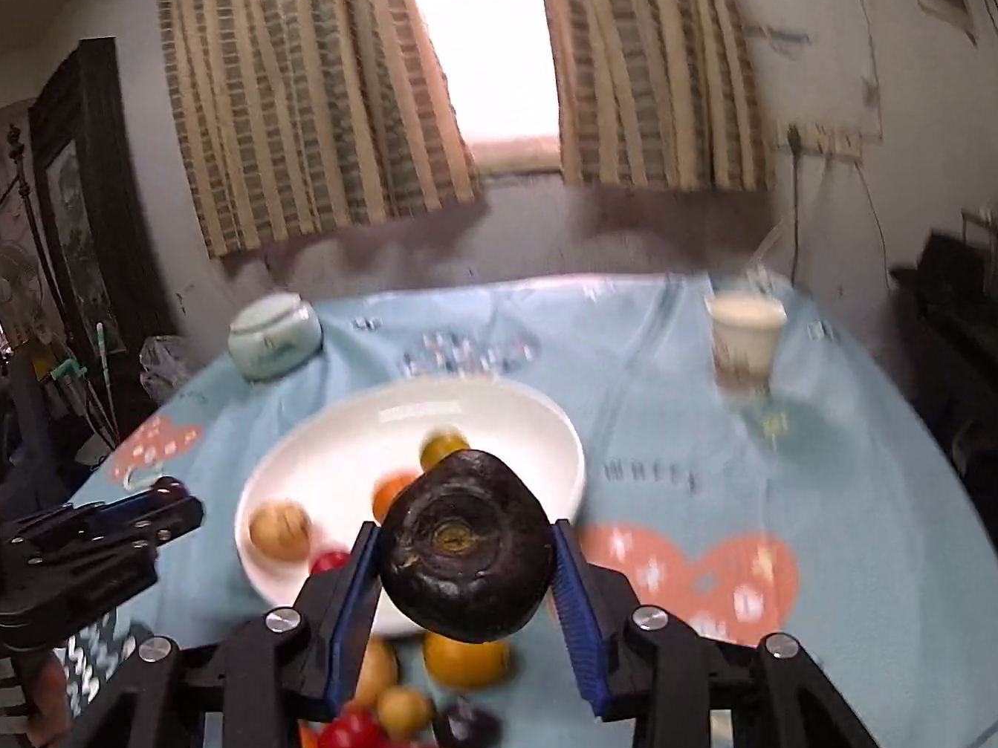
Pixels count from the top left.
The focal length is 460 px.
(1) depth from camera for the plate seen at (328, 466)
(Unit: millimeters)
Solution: 384 millimeters
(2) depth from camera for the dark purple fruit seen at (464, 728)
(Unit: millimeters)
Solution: 176 millimeters
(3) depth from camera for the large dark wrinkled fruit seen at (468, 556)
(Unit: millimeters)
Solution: 103 millimeters
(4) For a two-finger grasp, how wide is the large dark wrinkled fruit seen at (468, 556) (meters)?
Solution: 0.044 meters
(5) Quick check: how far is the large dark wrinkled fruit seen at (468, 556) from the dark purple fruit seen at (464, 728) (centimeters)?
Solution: 13.3 centimeters
